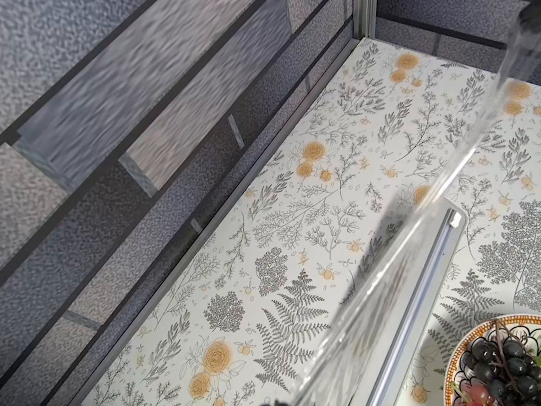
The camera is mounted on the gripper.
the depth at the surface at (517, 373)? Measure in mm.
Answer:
345
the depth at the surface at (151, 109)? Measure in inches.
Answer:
17.1
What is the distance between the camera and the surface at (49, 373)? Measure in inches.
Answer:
17.2
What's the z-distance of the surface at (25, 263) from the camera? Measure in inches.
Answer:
14.4
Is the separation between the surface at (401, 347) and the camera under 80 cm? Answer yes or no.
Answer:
yes
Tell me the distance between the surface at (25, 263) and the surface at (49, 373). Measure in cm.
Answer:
17.2
